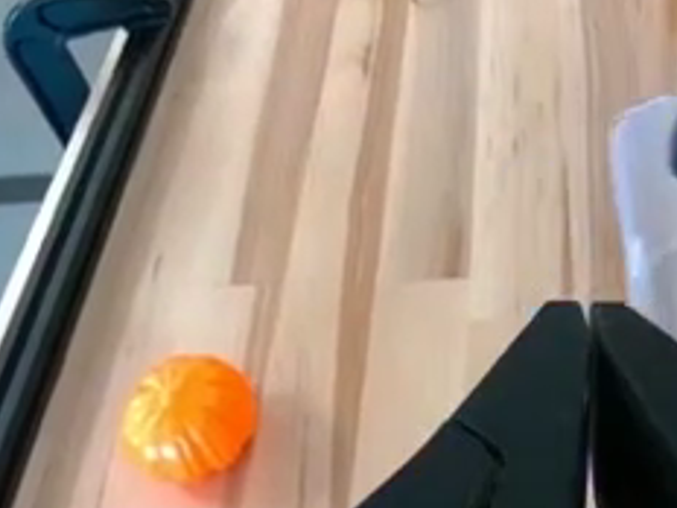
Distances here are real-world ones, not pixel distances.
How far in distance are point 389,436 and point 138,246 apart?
175 mm

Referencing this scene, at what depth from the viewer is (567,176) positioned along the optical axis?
0.45m

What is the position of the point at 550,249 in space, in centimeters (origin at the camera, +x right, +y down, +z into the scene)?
(9.7, -0.2, 42.5)

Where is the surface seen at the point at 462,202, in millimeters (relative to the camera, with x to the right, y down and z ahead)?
(61, -25, 455)

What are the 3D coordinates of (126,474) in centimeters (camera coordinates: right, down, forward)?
(-8.4, 8.9, 41.5)

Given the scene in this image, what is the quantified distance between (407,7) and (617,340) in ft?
1.62

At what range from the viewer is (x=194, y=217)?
1.631ft

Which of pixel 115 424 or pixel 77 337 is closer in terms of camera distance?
pixel 115 424

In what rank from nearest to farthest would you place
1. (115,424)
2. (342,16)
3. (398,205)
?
1. (115,424)
2. (398,205)
3. (342,16)

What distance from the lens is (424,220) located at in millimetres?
455

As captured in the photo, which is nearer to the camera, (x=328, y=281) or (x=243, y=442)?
(x=243, y=442)

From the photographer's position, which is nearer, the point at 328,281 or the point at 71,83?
the point at 328,281

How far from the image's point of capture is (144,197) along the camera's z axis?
0.52 metres

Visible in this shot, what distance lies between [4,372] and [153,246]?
0.09m

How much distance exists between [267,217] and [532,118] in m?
0.14

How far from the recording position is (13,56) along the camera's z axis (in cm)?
58.3

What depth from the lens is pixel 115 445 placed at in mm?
424

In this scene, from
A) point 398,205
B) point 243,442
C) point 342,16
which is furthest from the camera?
point 342,16

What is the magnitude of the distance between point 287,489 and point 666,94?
0.27m

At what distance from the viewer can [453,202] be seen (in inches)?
17.99

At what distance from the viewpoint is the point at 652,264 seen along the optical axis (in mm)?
402

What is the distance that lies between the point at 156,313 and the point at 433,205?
0.14 metres

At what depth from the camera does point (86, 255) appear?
1.612ft
